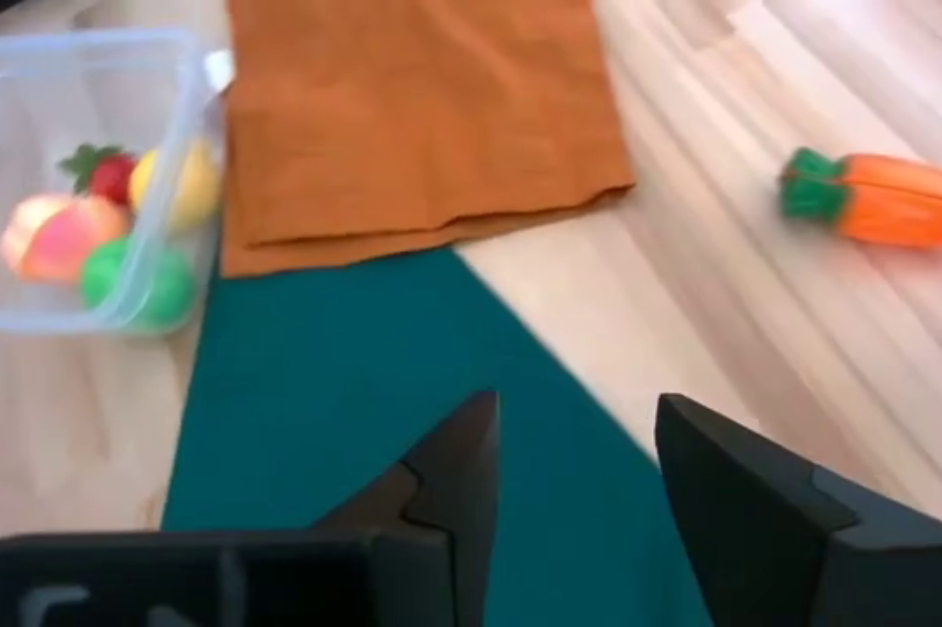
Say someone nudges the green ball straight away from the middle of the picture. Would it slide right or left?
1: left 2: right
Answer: 1: left
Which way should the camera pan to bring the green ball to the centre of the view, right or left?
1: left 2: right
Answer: 1: left
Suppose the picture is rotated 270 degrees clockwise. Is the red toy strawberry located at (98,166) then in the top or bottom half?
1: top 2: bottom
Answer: 2: bottom
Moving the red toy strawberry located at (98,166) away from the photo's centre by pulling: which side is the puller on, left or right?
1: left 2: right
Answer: 1: left
